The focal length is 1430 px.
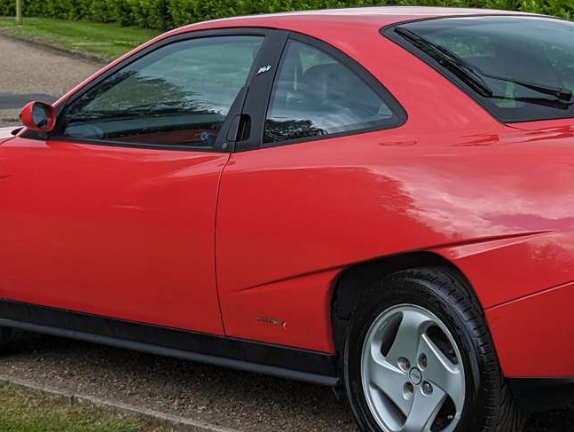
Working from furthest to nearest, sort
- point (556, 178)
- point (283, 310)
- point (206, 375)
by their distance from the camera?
1. point (206, 375)
2. point (283, 310)
3. point (556, 178)

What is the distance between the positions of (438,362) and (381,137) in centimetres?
77

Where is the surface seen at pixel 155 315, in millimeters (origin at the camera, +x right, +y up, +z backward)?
(-500, -379, -5524)

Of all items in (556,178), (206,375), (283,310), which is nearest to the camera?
(556,178)

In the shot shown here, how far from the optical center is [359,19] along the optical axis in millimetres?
5269

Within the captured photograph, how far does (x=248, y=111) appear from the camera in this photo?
527 cm

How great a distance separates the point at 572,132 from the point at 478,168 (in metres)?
0.33

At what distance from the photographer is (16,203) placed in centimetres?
606

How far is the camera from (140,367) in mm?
6423

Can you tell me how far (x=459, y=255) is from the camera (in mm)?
4367

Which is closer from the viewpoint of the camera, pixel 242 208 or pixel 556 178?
pixel 556 178

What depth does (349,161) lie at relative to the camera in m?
4.76

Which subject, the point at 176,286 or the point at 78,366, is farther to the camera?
the point at 78,366

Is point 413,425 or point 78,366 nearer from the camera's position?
point 413,425

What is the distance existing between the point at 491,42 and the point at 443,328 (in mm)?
1137

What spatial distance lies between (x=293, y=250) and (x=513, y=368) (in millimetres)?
949

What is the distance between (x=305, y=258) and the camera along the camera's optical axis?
4.86 metres

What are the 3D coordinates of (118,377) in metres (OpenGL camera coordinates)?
(-0.73, -0.70, -6.26)

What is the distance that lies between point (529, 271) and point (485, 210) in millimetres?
247

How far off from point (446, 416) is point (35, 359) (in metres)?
2.58

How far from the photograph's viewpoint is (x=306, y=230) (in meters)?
4.85

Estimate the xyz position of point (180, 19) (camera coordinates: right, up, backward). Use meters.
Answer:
(-2.09, 3.86, -28.34)

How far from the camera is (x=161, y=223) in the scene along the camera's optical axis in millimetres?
5392
